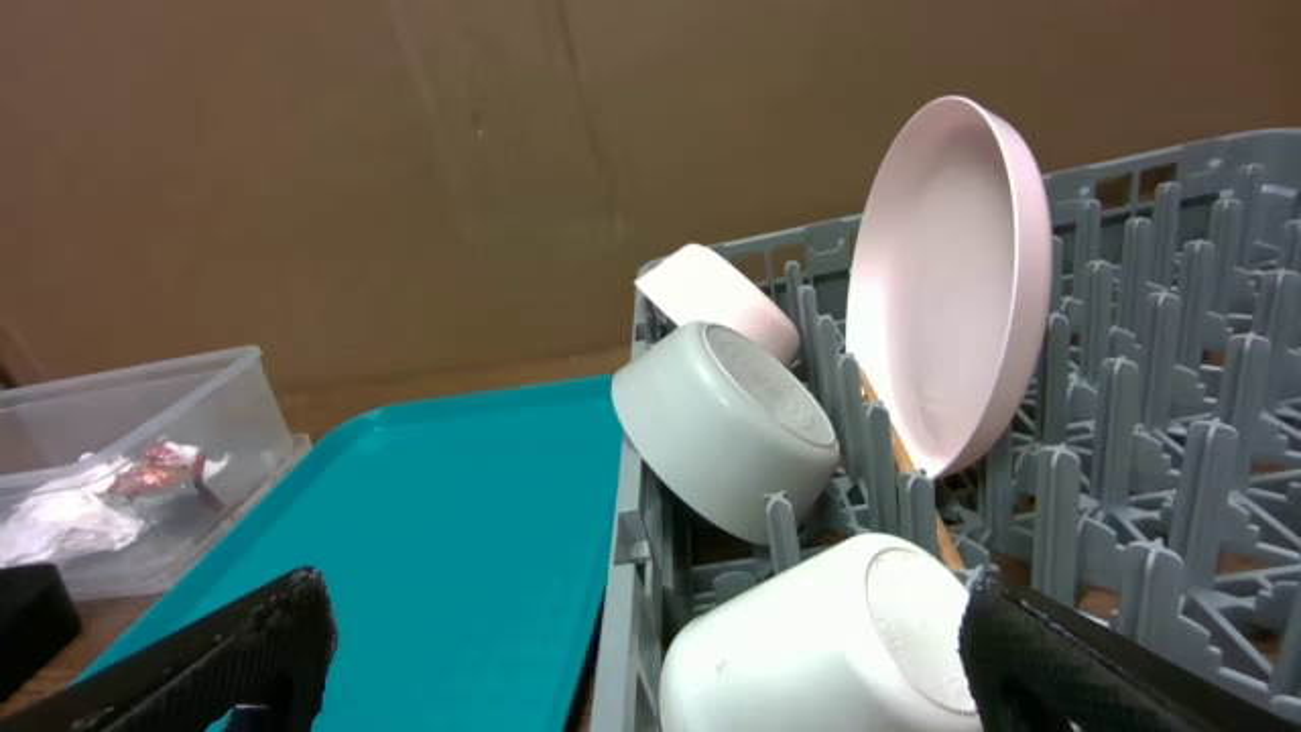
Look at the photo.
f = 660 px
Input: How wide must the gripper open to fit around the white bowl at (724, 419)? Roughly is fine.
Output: roughly 10 cm
